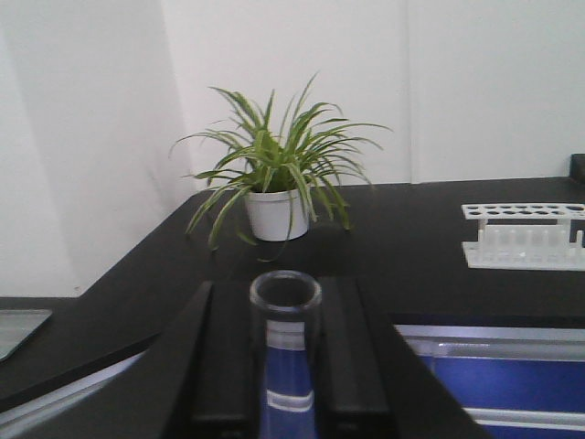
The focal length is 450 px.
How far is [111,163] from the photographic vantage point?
1.01 metres

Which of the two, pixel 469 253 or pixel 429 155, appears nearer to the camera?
pixel 469 253

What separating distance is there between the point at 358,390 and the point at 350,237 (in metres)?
0.98

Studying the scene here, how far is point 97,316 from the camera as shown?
809 mm

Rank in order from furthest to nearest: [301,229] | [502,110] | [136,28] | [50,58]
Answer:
1. [502,110]
2. [136,28]
3. [301,229]
4. [50,58]

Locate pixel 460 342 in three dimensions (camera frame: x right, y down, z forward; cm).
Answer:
(29.0, 23.5, 74.9)

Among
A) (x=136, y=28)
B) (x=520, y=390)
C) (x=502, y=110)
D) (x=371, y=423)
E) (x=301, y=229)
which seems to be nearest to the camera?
(x=371, y=423)

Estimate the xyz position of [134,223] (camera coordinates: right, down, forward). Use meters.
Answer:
(-0.364, 0.057, 1.099)

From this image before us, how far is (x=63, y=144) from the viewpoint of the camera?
0.86 metres

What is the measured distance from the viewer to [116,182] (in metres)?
1.03

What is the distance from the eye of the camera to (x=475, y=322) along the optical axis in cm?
71.5

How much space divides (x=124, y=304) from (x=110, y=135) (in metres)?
0.39

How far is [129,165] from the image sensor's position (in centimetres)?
108.8

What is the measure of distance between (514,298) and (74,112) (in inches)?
34.38

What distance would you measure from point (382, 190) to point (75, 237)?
0.84 m

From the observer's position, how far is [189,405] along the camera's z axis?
0.239 feet

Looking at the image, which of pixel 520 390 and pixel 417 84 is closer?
pixel 520 390

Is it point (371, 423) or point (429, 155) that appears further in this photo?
point (429, 155)

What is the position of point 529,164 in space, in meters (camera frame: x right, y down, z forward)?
(0.712, -0.105, 1.319)

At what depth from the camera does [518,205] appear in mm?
888

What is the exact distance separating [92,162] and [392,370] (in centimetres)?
96.6

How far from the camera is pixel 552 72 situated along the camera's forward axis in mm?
1228

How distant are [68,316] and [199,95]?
80.7 centimetres
